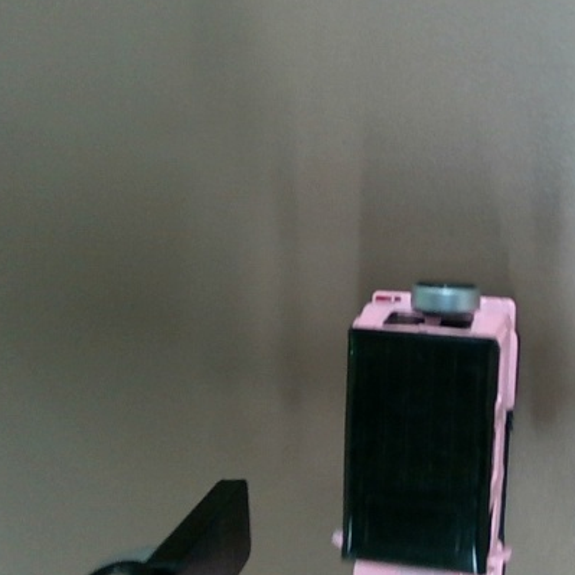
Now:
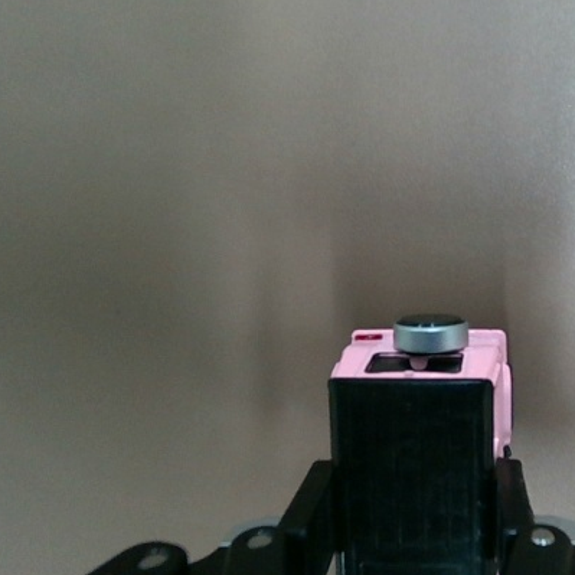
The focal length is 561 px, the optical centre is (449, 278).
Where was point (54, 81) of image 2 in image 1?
[70, 94]
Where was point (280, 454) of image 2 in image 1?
[284, 434]
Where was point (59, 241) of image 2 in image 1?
[78, 241]
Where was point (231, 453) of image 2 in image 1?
[239, 434]
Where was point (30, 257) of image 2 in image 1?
[52, 257]
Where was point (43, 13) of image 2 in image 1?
[60, 33]
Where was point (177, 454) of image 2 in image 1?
[190, 437]
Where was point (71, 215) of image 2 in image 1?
[88, 217]
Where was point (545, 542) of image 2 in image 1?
on the gripper
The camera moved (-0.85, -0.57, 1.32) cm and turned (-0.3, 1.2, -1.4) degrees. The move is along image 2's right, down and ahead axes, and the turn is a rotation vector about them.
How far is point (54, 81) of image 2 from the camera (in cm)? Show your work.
In image 1: (70, 94)
Lens distortion: too large to triangulate
Estimated depth ≈ 18.6 cm
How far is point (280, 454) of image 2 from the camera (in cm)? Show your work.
In image 1: (284, 434)
Lens distortion: small
Without the rotation = (284, 434) rotated by (0.3, -1.2, 1.4) degrees = (268, 428)
Shift in y = 428 - 454 = -26 px
Pixels from centre = 428 - 278 = 150 px
Depth = (focal length * move down - pixels from centre * move ahead) / shift = (561 * (-0.57) - 150 * 1.32) / (-26) = (-319.77 - 198) / (-26) = -517.77 / (-26) = 19.9 cm
